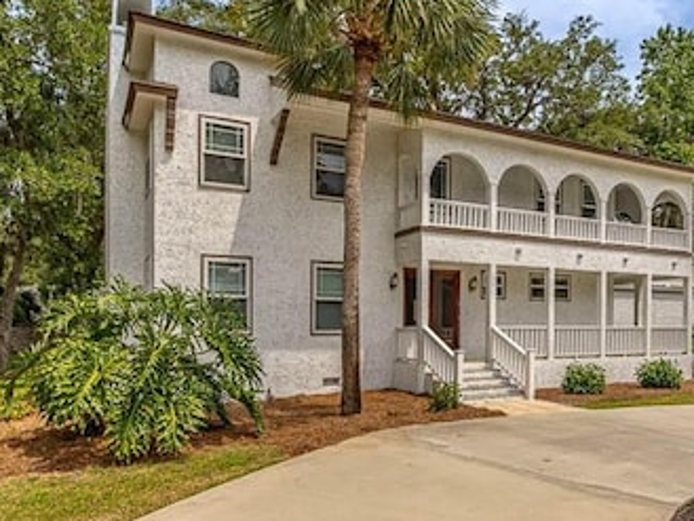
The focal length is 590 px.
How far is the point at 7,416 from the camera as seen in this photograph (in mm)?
10298

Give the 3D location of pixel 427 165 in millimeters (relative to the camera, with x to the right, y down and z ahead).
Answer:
(1926, -2146, 13742)

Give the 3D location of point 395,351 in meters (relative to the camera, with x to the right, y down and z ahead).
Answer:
(1.24, 2.27, 14.21)

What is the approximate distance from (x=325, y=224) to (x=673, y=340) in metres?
11.0

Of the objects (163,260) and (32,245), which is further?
(32,245)

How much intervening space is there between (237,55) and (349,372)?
7.33 meters

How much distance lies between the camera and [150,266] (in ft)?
42.9

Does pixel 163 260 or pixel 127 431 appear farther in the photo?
pixel 163 260

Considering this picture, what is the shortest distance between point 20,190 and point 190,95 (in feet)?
27.4

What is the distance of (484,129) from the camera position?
14.3 m

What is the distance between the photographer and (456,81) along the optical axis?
36.3ft

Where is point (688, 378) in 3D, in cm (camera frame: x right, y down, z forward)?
(1010, 348, 1604)

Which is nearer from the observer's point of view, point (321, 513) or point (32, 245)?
point (321, 513)

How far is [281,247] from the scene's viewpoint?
13541 mm

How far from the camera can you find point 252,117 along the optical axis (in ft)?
44.1

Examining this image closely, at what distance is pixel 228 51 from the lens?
43.3 ft

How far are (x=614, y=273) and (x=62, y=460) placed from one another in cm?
1430

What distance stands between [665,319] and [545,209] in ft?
25.7

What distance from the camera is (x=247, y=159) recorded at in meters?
13.4

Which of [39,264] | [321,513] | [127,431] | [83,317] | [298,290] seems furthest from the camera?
[39,264]

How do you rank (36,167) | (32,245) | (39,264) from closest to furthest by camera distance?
(36,167) < (32,245) < (39,264)

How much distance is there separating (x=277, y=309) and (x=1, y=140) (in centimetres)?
1140

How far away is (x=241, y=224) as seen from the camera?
13265 millimetres
